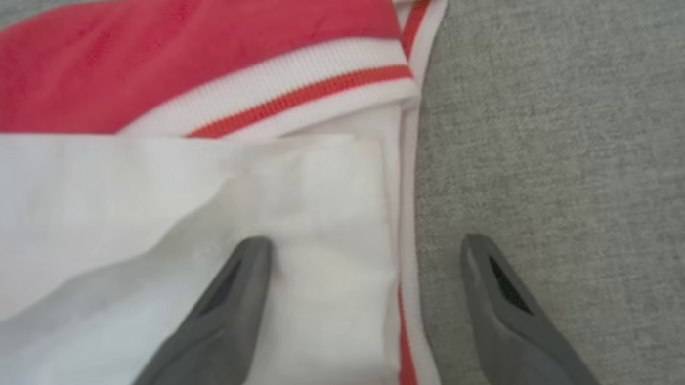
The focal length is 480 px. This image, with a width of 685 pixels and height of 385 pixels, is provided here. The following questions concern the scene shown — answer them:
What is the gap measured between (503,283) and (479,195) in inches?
0.88

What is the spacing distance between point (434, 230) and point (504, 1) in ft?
0.195

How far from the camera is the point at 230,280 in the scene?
9.3 centimetres

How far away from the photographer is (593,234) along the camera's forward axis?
0.098 m

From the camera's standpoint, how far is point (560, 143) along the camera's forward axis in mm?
105

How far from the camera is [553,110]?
0.108 meters

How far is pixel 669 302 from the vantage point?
0.091 meters

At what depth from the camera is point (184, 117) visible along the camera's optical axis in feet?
0.374

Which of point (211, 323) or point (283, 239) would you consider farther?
point (283, 239)

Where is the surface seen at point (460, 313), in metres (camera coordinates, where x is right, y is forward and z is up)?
(0.025, 0.099, -0.026)

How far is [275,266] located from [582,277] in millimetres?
65

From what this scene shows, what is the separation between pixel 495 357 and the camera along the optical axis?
82 mm

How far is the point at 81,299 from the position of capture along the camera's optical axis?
0.353 feet

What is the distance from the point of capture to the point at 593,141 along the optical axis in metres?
0.104

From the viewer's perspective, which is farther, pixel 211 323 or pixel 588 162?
pixel 588 162

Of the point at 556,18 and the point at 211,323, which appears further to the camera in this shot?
the point at 556,18

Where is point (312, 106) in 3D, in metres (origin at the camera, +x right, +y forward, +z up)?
(-0.006, 0.106, 0.018)

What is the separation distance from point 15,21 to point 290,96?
0.100 meters

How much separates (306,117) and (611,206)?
2.68 inches

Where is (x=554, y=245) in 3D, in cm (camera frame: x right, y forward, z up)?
(4.5, 9.9, -1.1)
